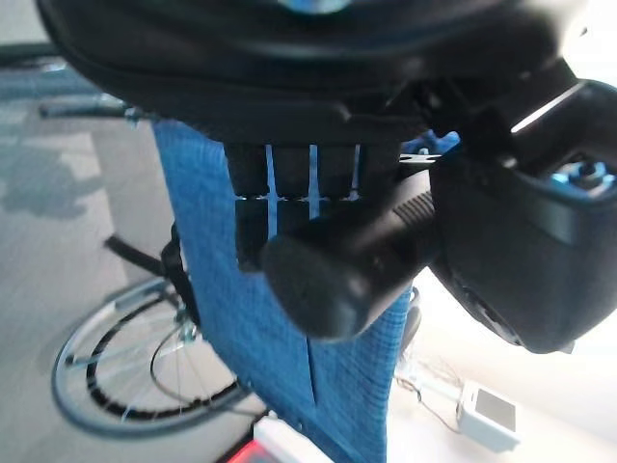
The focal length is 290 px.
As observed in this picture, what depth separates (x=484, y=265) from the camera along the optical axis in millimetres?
69

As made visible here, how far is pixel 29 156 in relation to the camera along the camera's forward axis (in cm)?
57.0

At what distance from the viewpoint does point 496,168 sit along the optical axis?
0.058 m

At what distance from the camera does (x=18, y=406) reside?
2.056 ft

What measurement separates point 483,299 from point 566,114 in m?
0.044

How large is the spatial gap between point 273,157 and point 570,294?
103mm

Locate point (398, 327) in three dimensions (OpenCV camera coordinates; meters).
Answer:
(0.049, 0.055, 0.188)

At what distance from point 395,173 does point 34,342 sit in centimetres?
87.8

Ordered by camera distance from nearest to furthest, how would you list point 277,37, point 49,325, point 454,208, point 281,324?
1. point 277,37
2. point 454,208
3. point 281,324
4. point 49,325

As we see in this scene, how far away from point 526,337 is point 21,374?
936 millimetres

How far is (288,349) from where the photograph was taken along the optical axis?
0.286 metres

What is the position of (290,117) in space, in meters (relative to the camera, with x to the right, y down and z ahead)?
(-0.007, -0.026, 0.061)

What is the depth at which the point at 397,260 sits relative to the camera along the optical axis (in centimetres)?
8.4

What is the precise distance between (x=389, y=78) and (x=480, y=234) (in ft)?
0.128

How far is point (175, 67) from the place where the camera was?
0.049 metres

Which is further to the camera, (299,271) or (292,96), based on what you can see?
(299,271)

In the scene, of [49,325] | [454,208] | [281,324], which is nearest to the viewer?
[454,208]

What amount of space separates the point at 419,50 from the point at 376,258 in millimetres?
48

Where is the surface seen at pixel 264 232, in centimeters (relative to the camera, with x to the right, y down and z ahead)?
(-2.7, -0.4, 13.3)

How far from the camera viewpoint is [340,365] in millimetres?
235

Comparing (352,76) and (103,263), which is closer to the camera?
(352,76)

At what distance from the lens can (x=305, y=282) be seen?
7.9cm

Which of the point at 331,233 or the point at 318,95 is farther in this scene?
the point at 331,233
